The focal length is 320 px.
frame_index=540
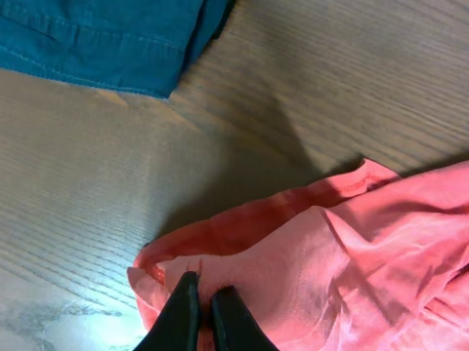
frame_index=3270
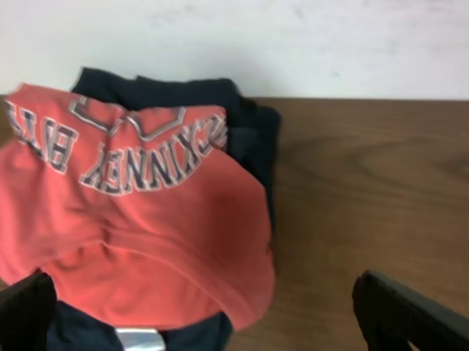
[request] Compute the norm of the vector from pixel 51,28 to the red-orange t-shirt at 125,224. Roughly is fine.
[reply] About 308 millimetres
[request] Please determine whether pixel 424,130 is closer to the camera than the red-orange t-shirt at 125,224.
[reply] Nope
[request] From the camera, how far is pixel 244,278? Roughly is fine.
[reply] About 265 millimetres
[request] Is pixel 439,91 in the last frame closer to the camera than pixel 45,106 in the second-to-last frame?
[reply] Nope
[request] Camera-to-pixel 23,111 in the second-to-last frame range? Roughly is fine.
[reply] About 279 millimetres
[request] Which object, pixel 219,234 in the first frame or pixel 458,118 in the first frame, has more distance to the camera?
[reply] Pixel 458,118 in the first frame
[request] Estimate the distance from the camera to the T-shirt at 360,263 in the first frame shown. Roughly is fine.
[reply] About 279 millimetres
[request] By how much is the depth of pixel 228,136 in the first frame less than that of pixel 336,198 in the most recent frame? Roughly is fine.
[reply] 84 millimetres
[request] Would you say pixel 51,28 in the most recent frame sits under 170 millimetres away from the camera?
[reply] Nope
